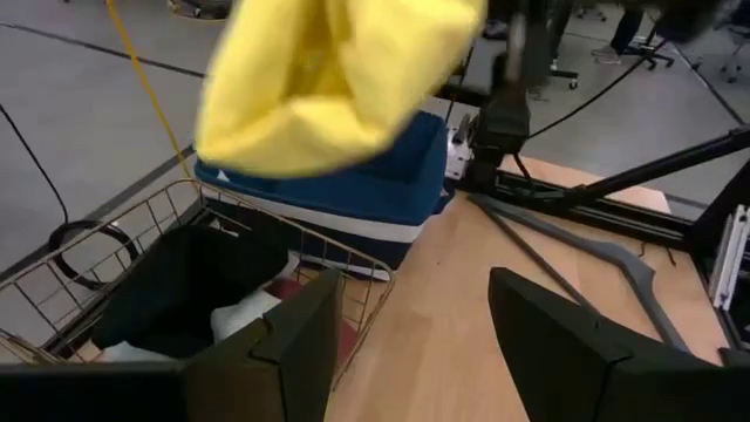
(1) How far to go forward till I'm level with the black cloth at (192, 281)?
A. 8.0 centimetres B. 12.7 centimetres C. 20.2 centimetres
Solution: C.
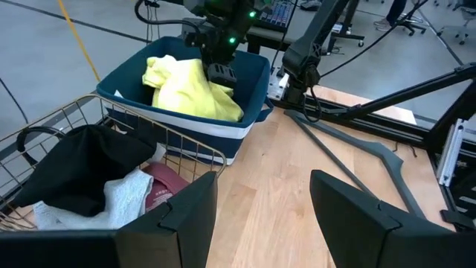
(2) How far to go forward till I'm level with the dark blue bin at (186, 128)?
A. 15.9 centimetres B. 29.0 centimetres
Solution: B.
